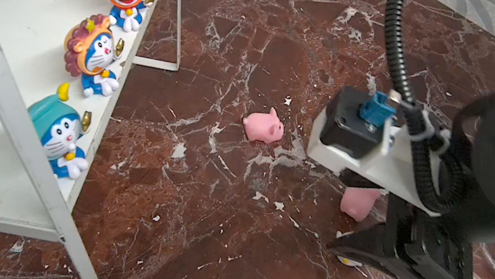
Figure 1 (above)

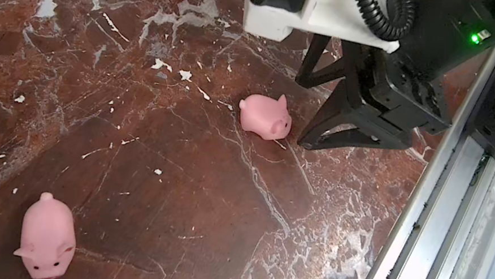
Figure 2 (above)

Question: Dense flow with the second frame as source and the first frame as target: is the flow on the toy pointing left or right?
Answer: Left.

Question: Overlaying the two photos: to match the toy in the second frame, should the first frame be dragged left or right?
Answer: Right.

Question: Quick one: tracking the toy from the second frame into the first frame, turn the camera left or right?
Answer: Left.

